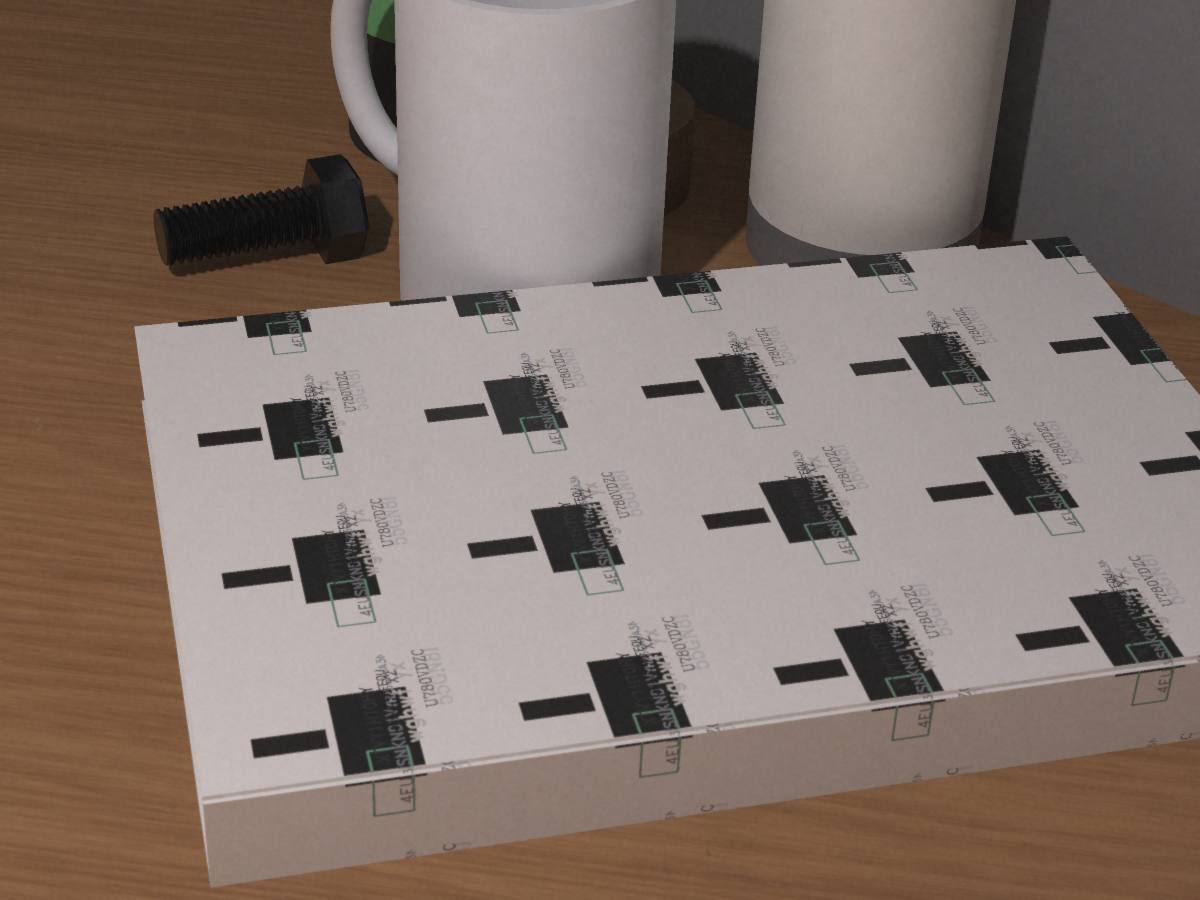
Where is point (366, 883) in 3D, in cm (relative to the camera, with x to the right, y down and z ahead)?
(-4.4, 8.2, 42.4)

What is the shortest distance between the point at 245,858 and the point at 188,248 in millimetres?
221

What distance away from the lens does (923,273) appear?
1.883ft

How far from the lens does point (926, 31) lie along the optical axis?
55.9 centimetres

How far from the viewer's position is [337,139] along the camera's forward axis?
0.672 m

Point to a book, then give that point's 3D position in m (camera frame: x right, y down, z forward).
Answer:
[666, 547], at (0.014, 0.021, 0.476)

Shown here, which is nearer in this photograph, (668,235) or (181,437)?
(181,437)

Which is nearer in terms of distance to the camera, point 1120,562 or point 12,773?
point 12,773

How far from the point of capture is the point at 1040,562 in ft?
1.561

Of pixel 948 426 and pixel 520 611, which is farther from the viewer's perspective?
pixel 948 426

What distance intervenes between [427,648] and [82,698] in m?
0.076

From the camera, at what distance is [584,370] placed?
1.742ft

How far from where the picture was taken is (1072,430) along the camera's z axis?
0.517m

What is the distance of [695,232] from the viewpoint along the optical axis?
2.077 ft

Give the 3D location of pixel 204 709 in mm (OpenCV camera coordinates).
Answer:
(-76, 50, 429)

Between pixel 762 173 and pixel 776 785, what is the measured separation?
0.215 metres

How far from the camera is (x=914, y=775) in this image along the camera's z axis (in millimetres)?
451

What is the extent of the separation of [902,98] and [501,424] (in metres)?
0.142
